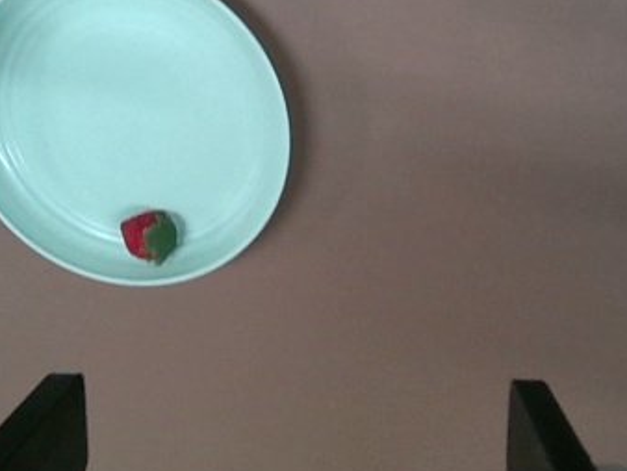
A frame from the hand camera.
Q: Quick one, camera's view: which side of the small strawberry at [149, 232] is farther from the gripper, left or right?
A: Left
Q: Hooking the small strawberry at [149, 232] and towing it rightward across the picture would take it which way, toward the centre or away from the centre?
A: Toward the centre
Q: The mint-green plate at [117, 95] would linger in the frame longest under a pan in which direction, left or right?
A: Left
